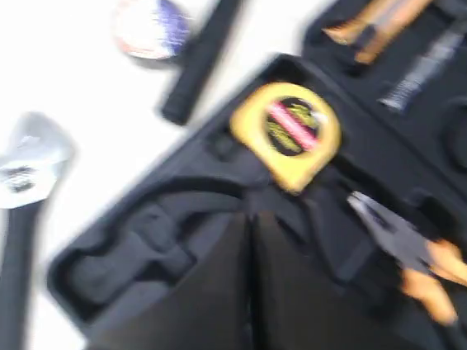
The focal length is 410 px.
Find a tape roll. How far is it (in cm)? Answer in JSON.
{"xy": [149, 24], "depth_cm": 30.9}
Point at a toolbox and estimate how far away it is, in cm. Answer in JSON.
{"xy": [126, 264], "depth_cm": 23.6}
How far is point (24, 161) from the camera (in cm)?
26.6
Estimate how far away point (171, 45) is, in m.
0.303
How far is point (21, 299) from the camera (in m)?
0.240
